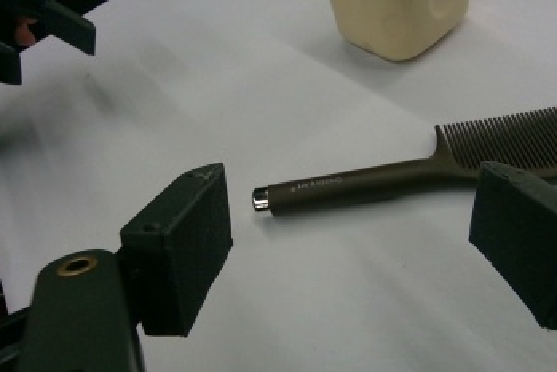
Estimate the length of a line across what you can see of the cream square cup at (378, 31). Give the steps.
True span: about 8.4 cm
Opposite edges: (339, 31), (450, 31)
Apparent span = 450 - 339 = 111 px
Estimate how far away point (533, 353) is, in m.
0.142
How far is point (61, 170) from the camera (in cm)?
28.7
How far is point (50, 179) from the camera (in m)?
0.283
